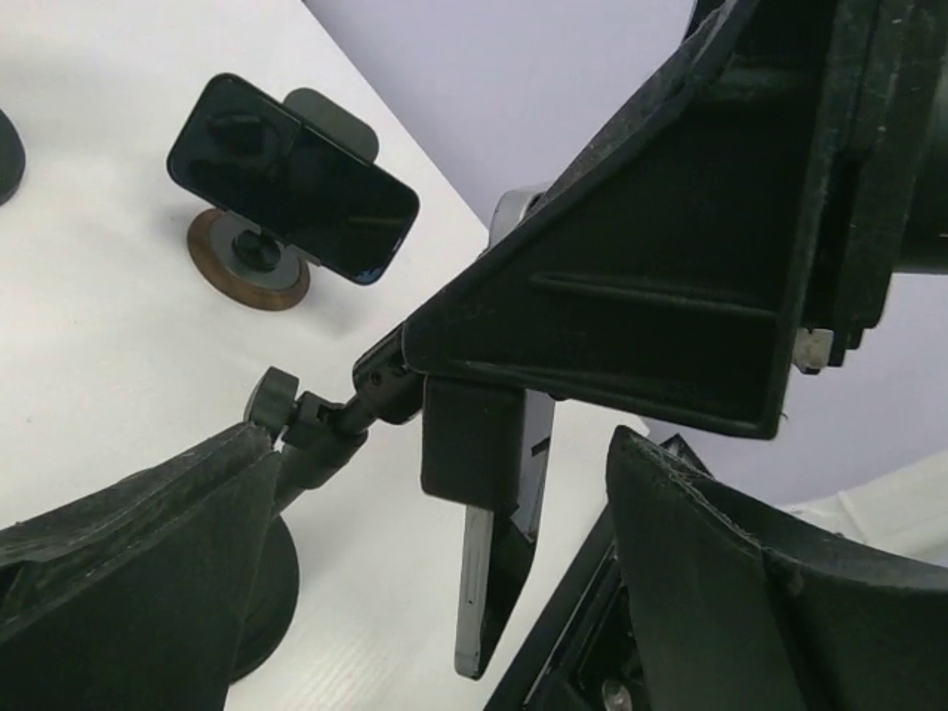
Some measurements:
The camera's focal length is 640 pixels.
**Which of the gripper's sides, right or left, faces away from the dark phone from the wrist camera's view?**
Right

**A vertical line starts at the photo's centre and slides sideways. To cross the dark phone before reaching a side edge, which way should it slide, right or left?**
Left

